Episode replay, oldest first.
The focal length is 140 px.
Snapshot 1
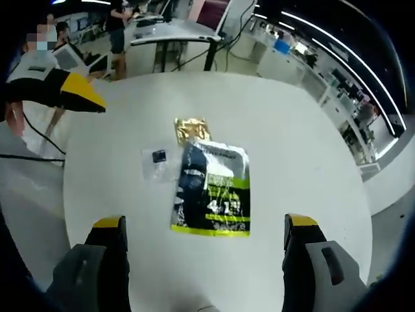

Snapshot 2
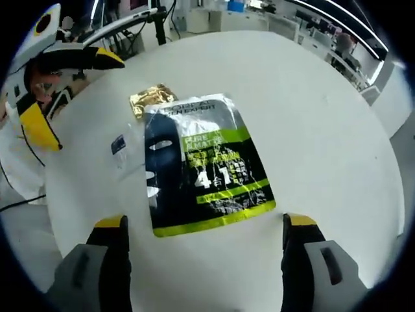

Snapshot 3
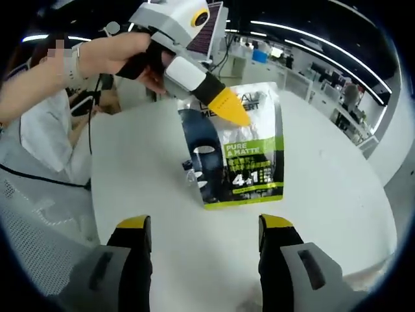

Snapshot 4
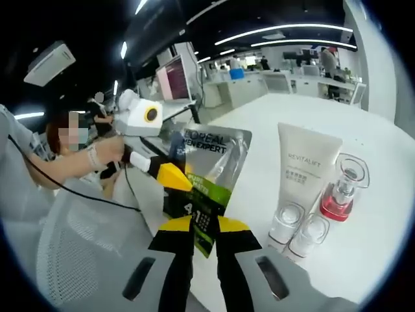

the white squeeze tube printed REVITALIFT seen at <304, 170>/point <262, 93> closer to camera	the white squeeze tube printed REVITALIFT seen at <304, 170>
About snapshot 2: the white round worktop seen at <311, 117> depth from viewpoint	17.3 centimetres
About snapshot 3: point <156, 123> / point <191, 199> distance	22.8 centimetres
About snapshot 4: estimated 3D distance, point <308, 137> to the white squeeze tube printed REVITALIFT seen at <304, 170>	3.1 centimetres
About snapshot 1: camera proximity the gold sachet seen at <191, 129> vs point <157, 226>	point <157, 226>
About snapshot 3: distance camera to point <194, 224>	18.4 centimetres
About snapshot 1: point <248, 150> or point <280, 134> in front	point <248, 150>
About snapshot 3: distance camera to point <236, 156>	16.1 centimetres
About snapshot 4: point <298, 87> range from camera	162.4 centimetres
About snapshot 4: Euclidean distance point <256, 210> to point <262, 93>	246.4 centimetres
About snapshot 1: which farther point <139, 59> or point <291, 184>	point <139, 59>
